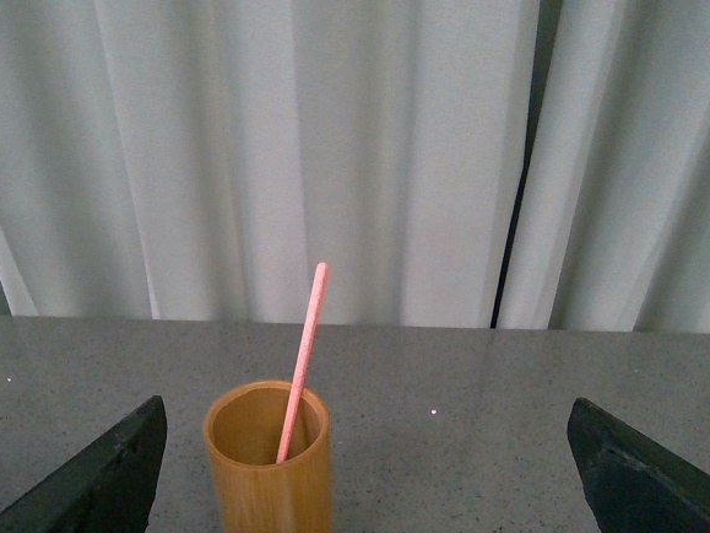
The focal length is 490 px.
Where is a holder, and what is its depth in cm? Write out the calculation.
Pixel: (271, 504)
Edges: (213, 485), (330, 483)
Size in pixels = √((330 − 213)² + (485 − 483)²) = 117 px
Real size ≈ 7.6 cm
Depth = focal length × real size ÷ size in pixels = 490 × 7.6 ÷ 117 = 31.8 cm
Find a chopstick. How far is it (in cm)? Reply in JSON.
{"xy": [303, 356], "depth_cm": 33.2}
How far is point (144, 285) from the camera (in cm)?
67.1
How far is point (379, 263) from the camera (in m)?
0.634
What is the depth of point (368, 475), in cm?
43.5
